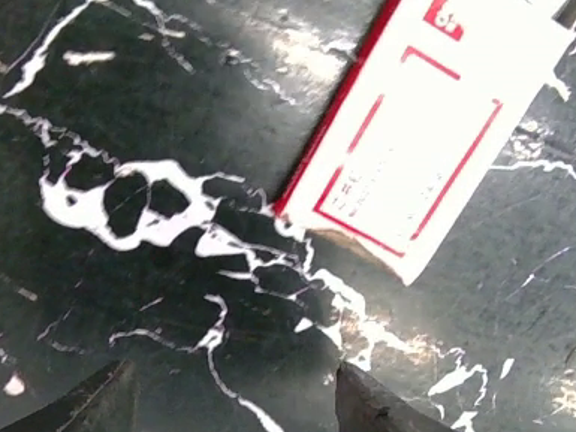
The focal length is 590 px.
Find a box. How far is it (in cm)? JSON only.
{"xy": [427, 124], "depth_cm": 13.4}
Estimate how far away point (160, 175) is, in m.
0.147
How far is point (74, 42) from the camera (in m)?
0.135
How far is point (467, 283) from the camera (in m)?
0.160
